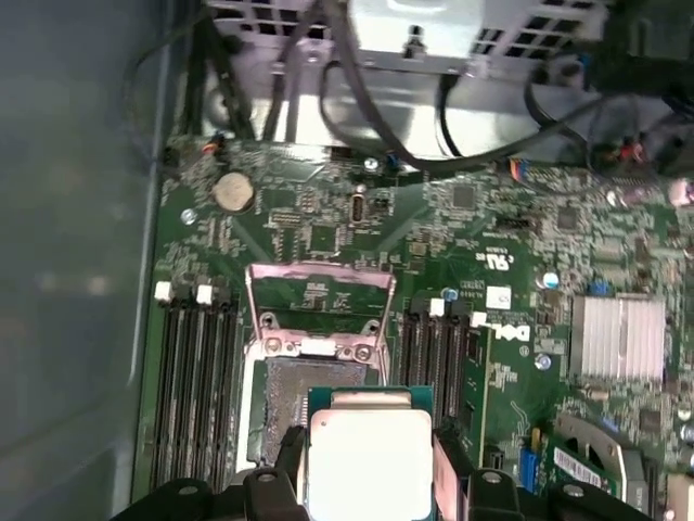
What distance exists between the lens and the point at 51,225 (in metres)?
0.148

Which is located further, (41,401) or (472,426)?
(472,426)

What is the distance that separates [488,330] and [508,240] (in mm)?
61

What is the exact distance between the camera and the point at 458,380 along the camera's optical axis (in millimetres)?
224

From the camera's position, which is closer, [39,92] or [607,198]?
[39,92]

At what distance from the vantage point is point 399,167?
23.1 cm

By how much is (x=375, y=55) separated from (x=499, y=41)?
0.372 feet

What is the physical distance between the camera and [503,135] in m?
0.251

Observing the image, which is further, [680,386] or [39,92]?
[680,386]

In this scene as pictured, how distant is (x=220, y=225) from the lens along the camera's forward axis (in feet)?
0.756

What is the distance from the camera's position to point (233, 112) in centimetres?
24.3

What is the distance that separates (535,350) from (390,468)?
126 millimetres

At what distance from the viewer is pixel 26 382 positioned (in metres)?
0.142

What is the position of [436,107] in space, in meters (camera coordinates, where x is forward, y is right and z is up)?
(0.251, 0.053, 0.093)

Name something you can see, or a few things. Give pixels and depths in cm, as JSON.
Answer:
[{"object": "green motherboard", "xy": [325, 217], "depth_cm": 23.3}, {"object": "finned silver heatsink", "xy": [618, 338], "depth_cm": 22.2}, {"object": "open socket", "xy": [296, 395], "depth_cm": 22.3}, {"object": "cpu", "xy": [369, 461], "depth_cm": 14.5}]

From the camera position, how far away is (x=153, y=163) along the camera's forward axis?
0.223m

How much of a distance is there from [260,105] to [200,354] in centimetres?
14.5

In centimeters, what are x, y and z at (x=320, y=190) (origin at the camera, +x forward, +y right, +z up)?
(23.3, -1.4, 4.1)
